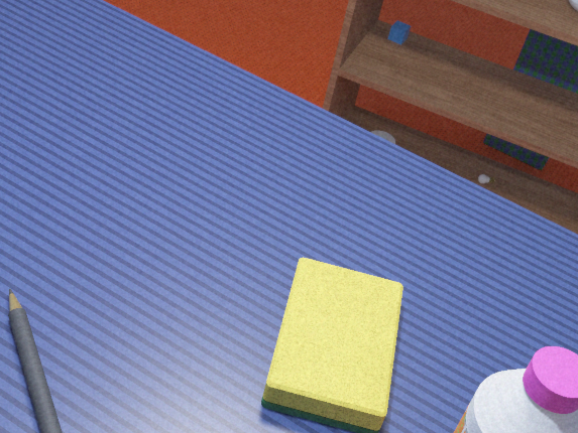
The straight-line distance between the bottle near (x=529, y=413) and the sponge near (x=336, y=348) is 148mm.
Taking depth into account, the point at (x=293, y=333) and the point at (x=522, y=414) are 165mm apart.
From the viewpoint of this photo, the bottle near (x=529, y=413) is 411mm away.
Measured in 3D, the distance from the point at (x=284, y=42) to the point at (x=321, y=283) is 1700mm.
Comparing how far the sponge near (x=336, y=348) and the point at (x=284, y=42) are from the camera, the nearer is the sponge near (x=336, y=348).
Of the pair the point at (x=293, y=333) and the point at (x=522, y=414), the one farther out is the point at (x=293, y=333).
